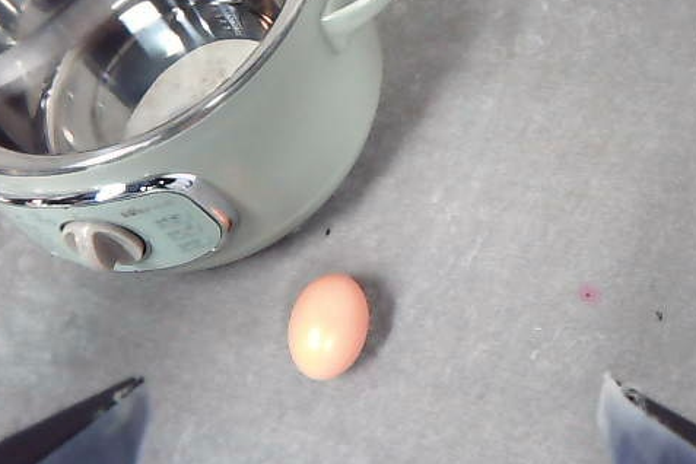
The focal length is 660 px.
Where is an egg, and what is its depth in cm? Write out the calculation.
Location: (327, 329)
Endpoints: (329, 275), (329, 378)
Size in the image = 378 - 275 = 103 px
Actual size: about 5.6 cm
Distance = focal length * actual size / size in the image = 660 * 5.6 / 103 = 35.9 cm
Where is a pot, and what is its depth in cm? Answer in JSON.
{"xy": [152, 88], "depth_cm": 45.2}
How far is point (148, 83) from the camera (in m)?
0.451
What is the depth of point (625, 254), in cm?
36.0
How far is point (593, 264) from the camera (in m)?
0.361
